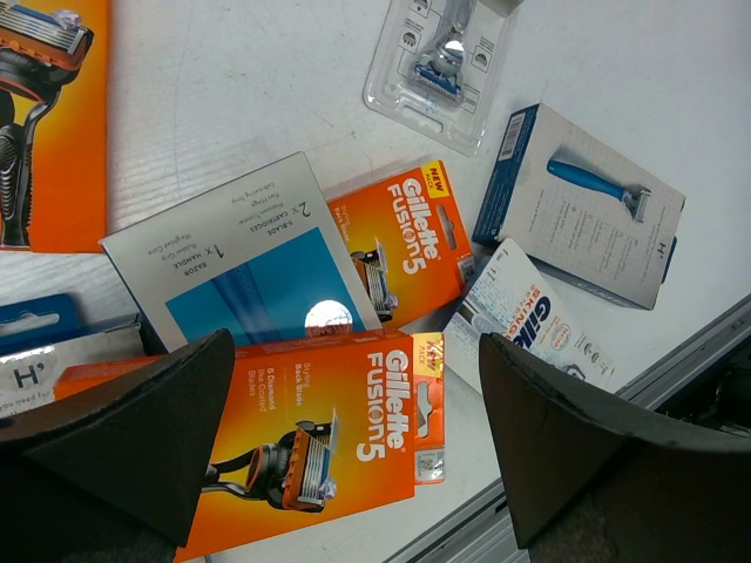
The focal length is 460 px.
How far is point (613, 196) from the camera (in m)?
0.38
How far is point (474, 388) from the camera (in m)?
0.35
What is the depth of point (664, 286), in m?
0.47
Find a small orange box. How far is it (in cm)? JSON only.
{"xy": [405, 235], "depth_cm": 32.2}
